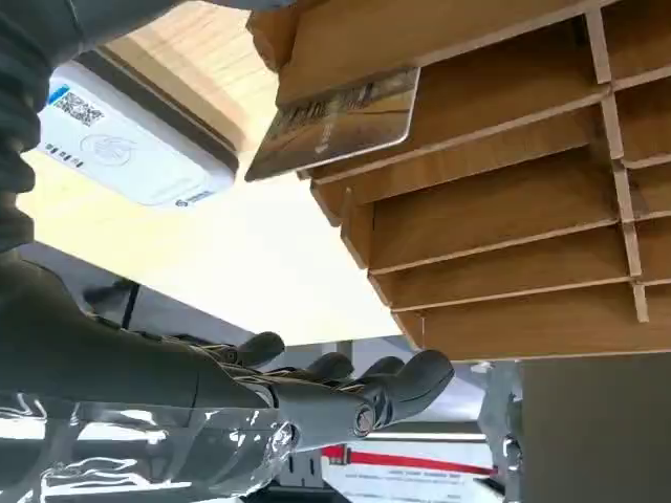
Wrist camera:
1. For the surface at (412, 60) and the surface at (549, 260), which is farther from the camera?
the surface at (549, 260)
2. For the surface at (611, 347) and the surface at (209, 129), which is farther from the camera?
the surface at (209, 129)
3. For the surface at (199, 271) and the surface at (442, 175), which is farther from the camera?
the surface at (199, 271)
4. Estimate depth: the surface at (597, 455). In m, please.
0.251m
